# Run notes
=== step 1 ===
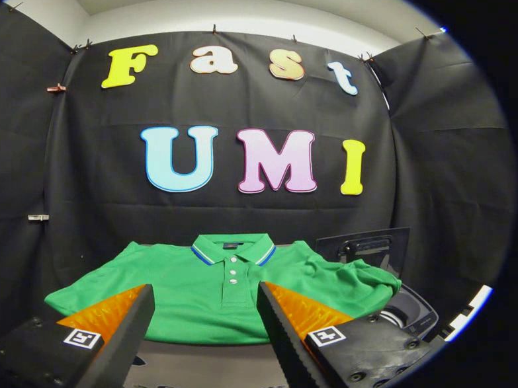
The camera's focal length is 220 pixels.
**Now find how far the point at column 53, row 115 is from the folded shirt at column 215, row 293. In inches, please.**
Approx. 46 in.

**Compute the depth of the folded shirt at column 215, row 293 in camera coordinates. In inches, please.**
Approx. 10 in.

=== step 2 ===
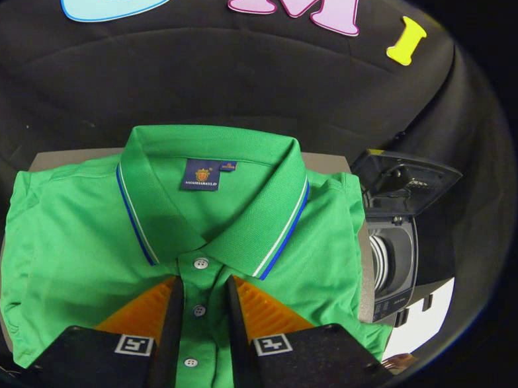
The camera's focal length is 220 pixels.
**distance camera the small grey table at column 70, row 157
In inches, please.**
Approx. 7 in.

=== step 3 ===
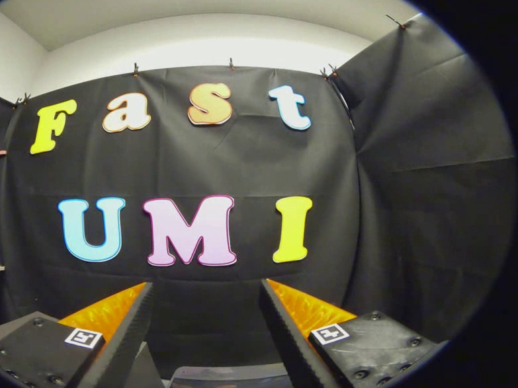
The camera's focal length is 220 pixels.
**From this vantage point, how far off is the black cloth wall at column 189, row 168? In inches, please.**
Approx. 31 in.

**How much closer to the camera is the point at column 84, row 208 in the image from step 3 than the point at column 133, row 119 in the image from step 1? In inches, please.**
4 in.

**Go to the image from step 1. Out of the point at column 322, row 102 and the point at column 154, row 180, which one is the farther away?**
The point at column 322, row 102.

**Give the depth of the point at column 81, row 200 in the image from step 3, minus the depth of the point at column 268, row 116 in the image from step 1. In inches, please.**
-10 in.

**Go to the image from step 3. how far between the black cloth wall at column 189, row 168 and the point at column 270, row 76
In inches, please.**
Approx. 26 in.

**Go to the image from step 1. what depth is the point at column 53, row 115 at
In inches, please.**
Approx. 25 in.

